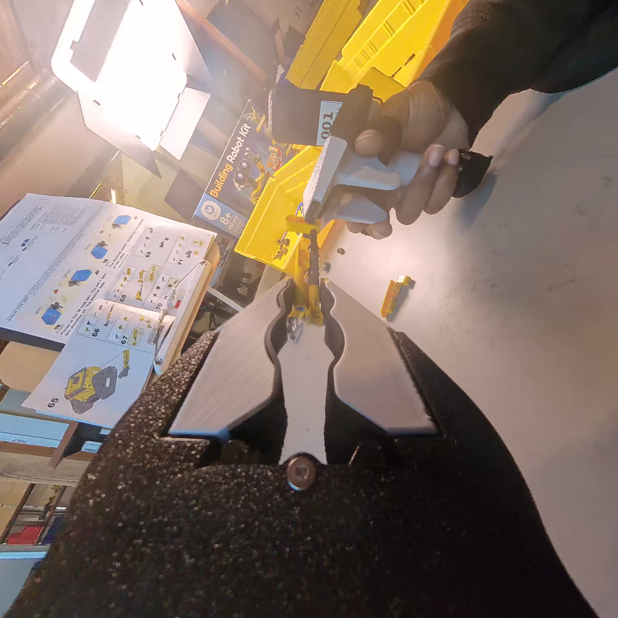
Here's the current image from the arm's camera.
Range to point (248, 145) (cm)?
=> 66.0cm
Calculate the distance from point (221, 71) to point (225, 429). Use cm.
=> 85.2cm
What's the distance to point (357, 26) from the camera position (cm)?
=> 74.0cm
Point (180, 557): more than 2cm from the lens or not? Reply YES or NO.
=> YES
What's the z-distance of point (604, 63) from the camera (cm)?
=> 18.6cm
Point (221, 71) vs point (225, 429), which is nearer the lens?
=> point (225, 429)
